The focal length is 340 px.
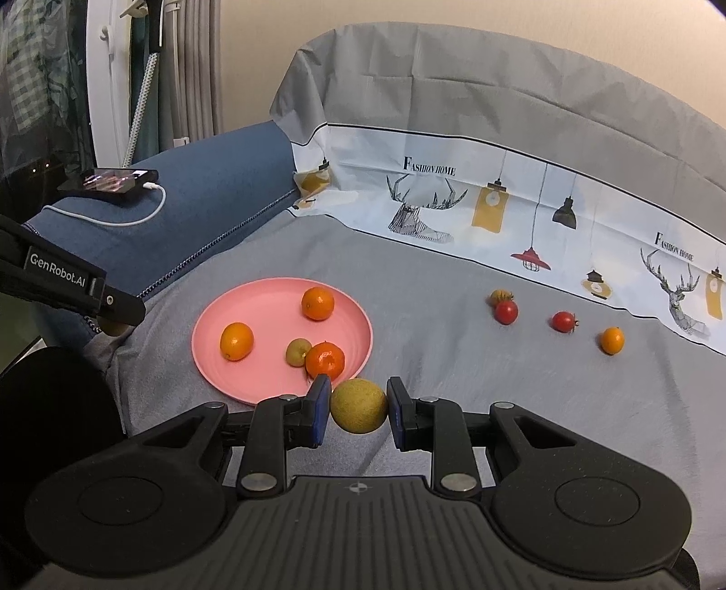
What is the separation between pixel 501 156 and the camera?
0.579 m

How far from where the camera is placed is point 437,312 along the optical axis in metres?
0.439

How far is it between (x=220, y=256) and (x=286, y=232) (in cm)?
12.8

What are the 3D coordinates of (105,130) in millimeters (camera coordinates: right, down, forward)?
(-836, -572, 770)

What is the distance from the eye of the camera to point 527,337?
0.406 meters

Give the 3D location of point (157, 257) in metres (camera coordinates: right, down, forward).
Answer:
(-0.258, -0.059, 0.377)

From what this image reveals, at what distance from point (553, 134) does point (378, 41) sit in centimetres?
41.7

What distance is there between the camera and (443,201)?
647 mm

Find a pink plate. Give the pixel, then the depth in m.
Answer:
(268, 309), 0.410 m

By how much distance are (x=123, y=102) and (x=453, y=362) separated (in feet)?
3.815

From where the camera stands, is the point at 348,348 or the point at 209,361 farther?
the point at 348,348

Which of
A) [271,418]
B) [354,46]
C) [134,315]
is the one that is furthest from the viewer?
[354,46]

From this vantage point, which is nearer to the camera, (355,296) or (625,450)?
(625,450)

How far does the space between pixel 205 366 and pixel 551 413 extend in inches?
14.48

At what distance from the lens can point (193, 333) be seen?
0.331 meters

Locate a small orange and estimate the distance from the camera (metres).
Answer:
[611, 341], 0.375 metres

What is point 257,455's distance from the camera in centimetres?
6.7

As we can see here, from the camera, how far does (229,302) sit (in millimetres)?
393

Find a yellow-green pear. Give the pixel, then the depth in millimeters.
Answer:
[359, 405], 125 millimeters

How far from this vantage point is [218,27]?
75.7 centimetres

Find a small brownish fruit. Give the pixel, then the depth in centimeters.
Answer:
[499,297], 44.1 centimeters
